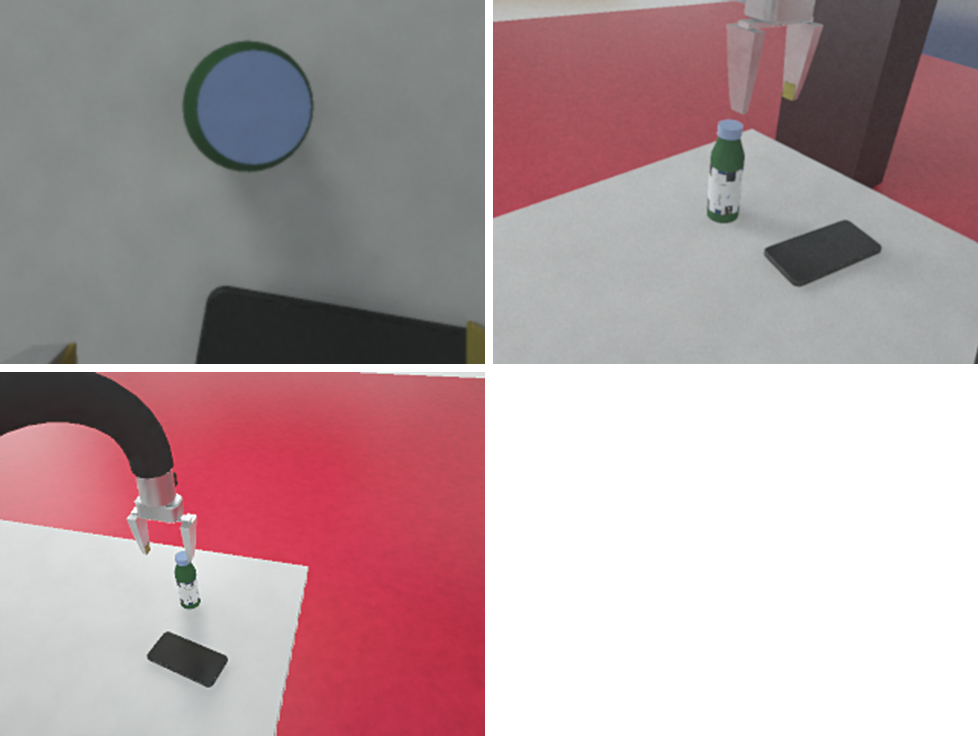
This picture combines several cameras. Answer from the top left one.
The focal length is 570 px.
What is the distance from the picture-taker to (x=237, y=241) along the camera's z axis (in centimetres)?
29.3

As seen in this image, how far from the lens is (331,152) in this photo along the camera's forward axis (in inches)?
11.34

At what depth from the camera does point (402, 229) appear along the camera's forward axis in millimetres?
294

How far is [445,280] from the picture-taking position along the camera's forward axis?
0.299 metres

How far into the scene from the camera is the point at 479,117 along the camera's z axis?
28.8 centimetres

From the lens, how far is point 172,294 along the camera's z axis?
0.295 metres

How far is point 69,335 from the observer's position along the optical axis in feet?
0.974

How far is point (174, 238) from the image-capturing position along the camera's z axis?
29.2 centimetres

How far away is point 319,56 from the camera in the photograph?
281 millimetres
